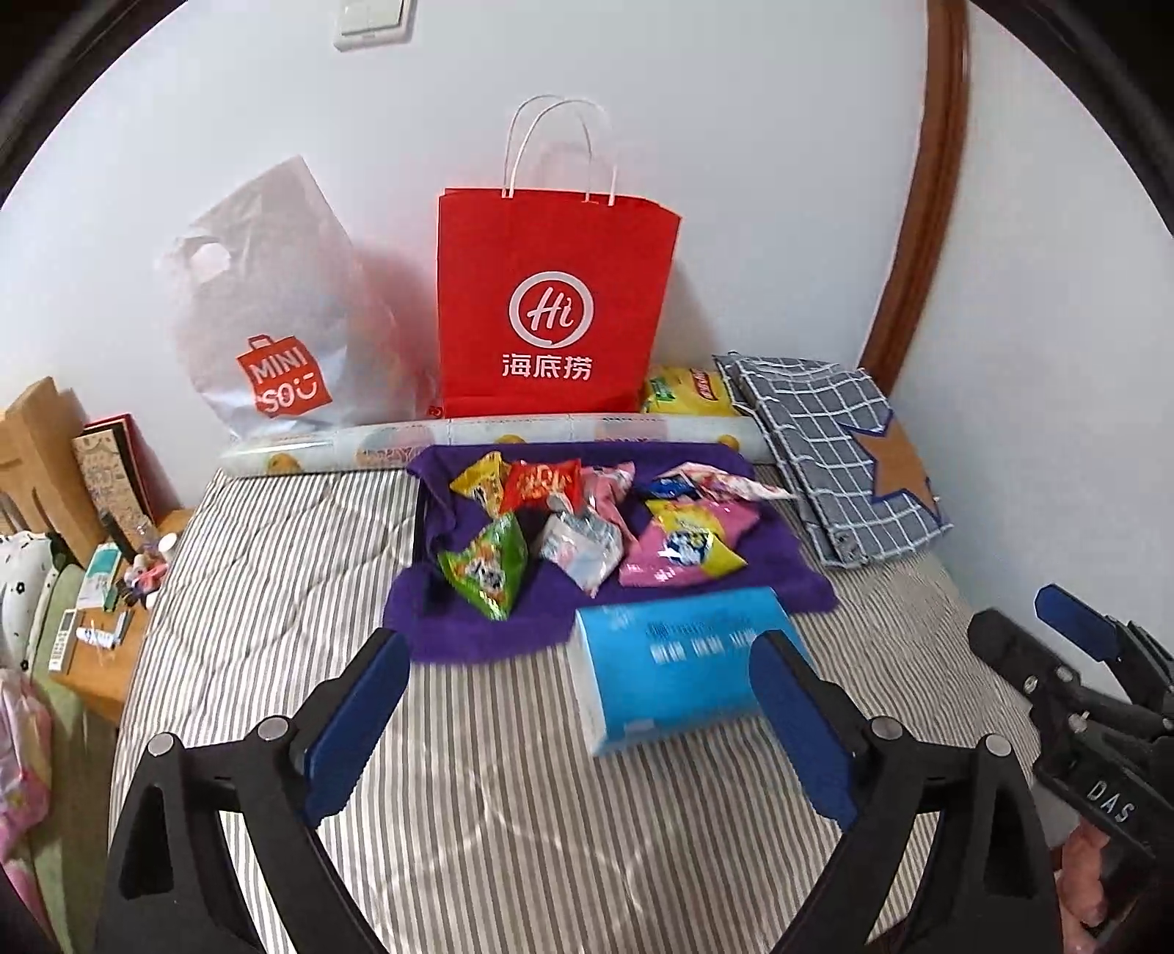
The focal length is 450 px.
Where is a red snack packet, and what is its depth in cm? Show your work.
Location: (532, 481)
Endpoints: (504, 486), (580, 486)
Span in pixels = 580 - 504 = 76 px
True span ≈ 6.4 cm
Depth = focal length × true span / span in pixels = 450 × 6.4 / 76 = 37.9 cm
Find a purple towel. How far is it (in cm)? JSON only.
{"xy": [442, 627], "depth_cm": 28.7}
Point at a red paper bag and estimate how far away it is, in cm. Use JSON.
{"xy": [548, 282], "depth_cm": 39.8}
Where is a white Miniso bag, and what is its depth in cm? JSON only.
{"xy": [287, 339], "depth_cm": 33.8}
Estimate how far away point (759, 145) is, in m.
0.40
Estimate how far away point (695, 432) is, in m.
0.49
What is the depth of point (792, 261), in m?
0.53
